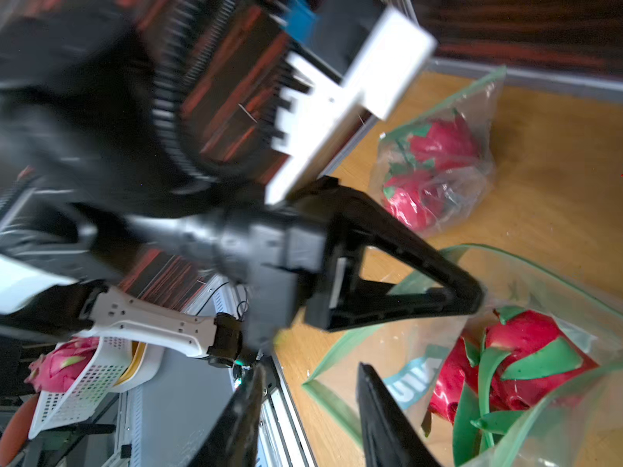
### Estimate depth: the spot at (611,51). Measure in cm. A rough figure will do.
Approx. 41 cm.

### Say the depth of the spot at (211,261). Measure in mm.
Approx. 143 mm.

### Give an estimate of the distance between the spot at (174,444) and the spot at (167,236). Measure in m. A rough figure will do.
Approx. 0.70 m.

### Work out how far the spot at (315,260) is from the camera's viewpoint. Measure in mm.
Approx. 109 mm.

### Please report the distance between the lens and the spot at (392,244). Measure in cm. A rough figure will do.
Approx. 12 cm.

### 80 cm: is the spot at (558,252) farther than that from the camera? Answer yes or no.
No.

